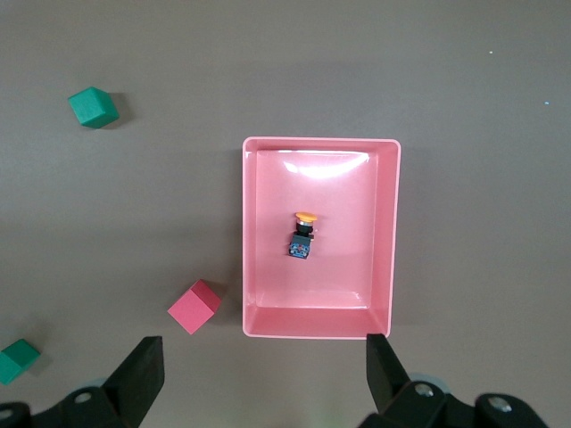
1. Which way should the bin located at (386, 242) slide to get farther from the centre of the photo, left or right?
Right
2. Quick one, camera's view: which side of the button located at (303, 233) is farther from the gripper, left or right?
Right
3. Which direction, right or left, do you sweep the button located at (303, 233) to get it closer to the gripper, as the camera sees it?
Left
